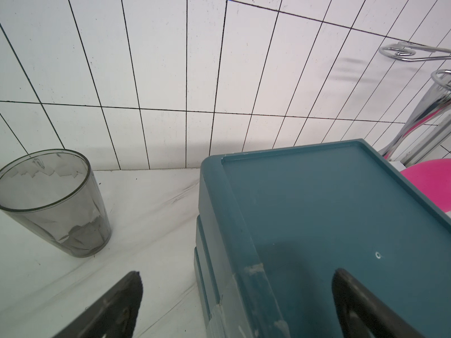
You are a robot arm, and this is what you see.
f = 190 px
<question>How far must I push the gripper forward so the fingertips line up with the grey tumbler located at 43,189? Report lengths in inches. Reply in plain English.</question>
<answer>Ignoring sideways offset, the grey tumbler located at 43,189 is ahead of the fingertips along the approach axis by 5.5 inches.</answer>
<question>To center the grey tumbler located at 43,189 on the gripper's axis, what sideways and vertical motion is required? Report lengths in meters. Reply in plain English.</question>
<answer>Aligning the claw with the grey tumbler located at 43,189 in the gripper's frame takes 0.236 meters to the left and 0.039 meters down.</answer>
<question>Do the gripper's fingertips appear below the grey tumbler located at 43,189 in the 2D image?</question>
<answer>Yes.</answer>
